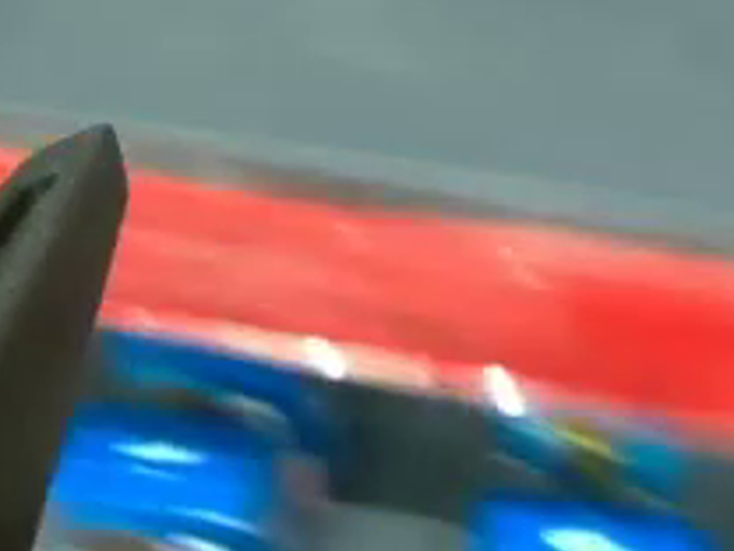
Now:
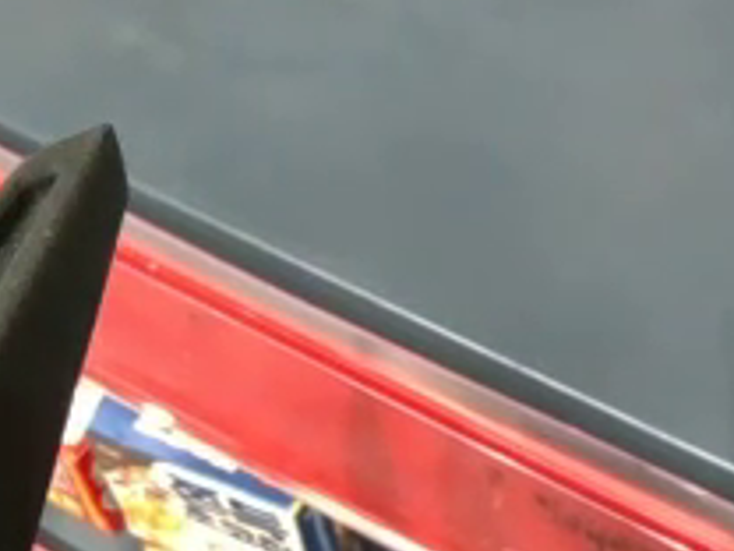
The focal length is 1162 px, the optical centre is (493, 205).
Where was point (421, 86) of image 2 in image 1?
out of view
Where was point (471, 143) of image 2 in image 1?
out of view
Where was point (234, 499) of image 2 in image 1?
out of view
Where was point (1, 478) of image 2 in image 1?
on the gripper
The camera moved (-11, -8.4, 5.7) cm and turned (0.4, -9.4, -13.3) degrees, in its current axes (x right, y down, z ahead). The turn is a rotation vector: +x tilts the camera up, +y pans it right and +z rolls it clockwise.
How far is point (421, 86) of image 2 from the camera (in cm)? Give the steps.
Match in image 1: out of view, so can't triangulate
Depth ~ 27.0 cm
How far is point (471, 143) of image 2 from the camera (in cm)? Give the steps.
Match in image 1: out of view, so can't triangulate
Depth ~ 26.1 cm
